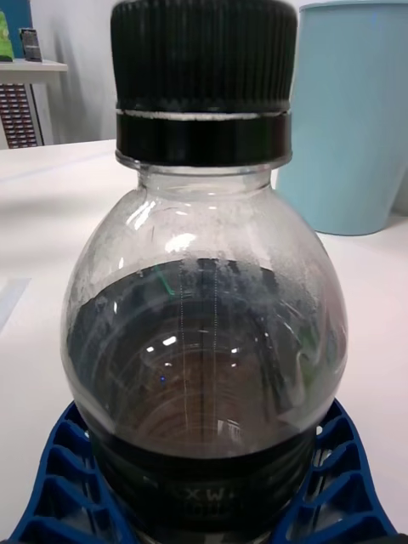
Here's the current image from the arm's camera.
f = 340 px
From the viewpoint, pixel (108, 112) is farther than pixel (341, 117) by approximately 39.7 inches.
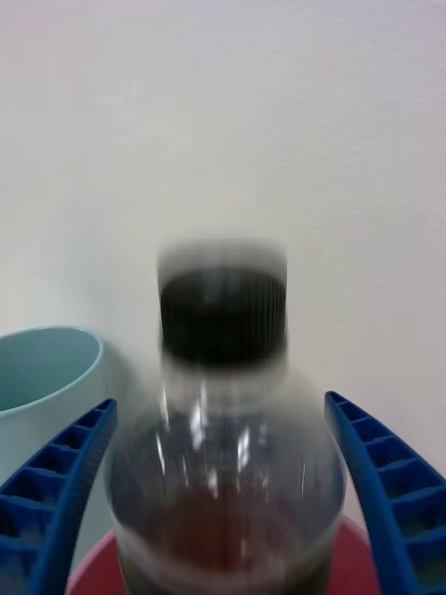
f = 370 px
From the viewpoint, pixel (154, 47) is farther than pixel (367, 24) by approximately 3.2 inches.
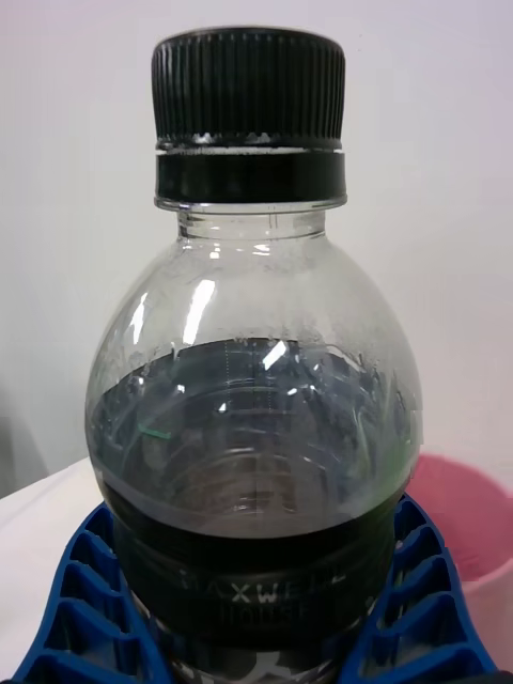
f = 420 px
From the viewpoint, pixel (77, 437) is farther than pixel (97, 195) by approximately 13.5 inches.
